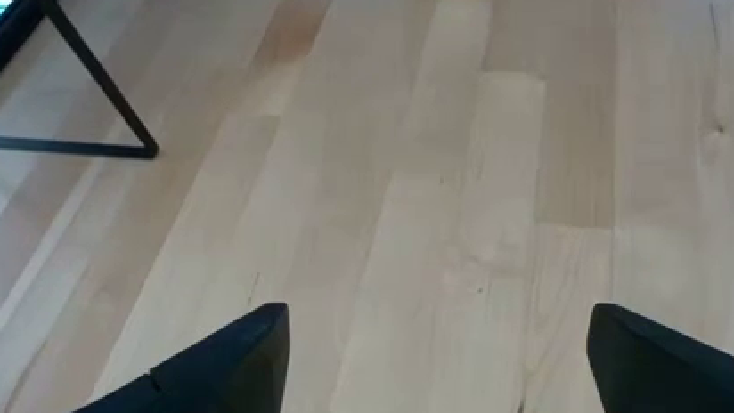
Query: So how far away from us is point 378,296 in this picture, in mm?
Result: ~336 millimetres
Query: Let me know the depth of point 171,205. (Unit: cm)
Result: ~40.6 centimetres
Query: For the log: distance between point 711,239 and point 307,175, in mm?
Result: ~254 millimetres
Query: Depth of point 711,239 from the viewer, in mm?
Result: ~322 millimetres
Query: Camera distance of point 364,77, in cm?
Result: ~45.0 centimetres
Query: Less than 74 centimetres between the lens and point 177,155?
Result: Yes
